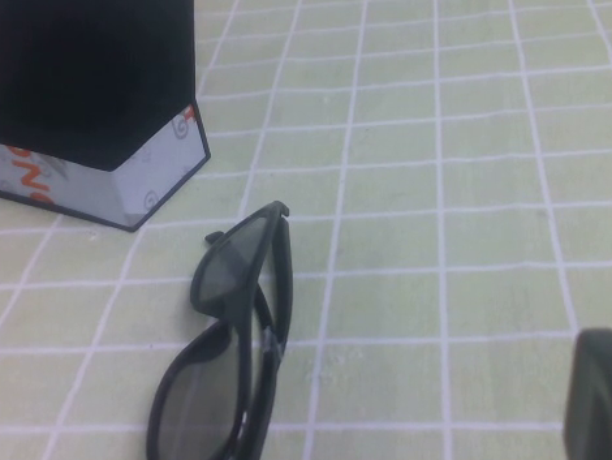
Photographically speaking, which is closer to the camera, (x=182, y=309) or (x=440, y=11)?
(x=182, y=309)

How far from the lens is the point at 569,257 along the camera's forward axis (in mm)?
347

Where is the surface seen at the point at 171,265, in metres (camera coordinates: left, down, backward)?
(0.064, 0.017, -0.380)

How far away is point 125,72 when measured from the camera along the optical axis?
1.377 ft

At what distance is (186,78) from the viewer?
0.415m

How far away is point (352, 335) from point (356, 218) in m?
0.079

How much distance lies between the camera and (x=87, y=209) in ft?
1.356

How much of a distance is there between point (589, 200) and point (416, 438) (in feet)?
0.526

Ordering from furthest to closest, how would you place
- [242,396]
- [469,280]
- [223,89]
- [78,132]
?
[223,89] → [78,132] → [469,280] → [242,396]

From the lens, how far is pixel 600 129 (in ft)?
1.374

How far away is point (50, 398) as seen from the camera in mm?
325

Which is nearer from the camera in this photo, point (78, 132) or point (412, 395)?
point (412, 395)

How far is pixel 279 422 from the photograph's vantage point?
0.297 metres

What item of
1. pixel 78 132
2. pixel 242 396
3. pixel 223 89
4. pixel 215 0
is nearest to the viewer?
pixel 242 396

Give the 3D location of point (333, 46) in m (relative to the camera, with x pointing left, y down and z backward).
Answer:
(-0.019, -0.126, -0.543)

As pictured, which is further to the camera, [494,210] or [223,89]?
[223,89]

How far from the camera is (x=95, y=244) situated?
403 mm

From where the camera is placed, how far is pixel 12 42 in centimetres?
45.1

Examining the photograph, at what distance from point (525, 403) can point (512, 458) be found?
25mm

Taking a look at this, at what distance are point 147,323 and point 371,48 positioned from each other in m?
0.271

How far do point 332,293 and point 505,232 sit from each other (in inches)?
3.46

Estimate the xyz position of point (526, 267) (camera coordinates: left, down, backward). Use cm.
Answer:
(-9.7, 1.7, -34.6)

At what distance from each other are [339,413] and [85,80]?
240 millimetres
